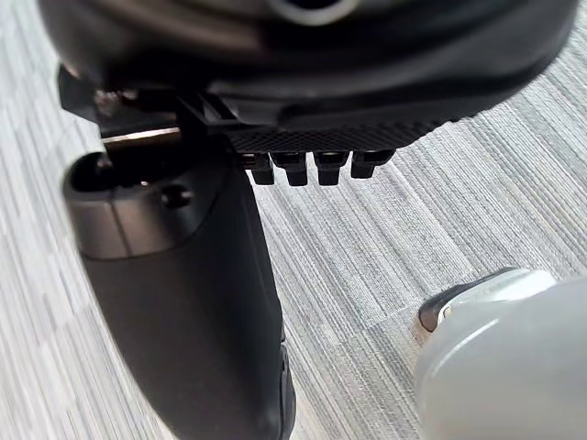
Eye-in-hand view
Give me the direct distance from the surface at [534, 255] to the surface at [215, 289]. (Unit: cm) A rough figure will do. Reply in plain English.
Going straight from the surface at [534, 255] to the surface at [215, 289] covers 61 centimeters.
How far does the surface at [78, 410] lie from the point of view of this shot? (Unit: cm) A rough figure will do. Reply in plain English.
The range from the camera to the surface at [78, 410] is 81 centimeters.
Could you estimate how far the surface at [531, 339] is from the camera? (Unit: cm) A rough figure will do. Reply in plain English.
From the lens, the surface at [531, 339] is about 22 centimeters away.
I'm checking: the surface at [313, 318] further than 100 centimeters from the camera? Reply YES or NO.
NO
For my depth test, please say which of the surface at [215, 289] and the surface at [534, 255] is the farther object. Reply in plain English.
Out of the surface at [215, 289] and the surface at [534, 255], the one further from the camera is the surface at [534, 255].
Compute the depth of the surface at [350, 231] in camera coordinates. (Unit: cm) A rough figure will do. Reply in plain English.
The camera depth at the surface at [350, 231] is 59 centimeters.
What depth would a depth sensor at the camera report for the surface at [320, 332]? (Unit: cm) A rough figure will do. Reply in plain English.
From where the picture was taken, the surface at [320, 332] is about 59 centimeters away.
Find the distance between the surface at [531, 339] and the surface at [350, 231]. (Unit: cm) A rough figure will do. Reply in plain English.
The distance of the surface at [531, 339] from the surface at [350, 231] is about 38 centimeters.
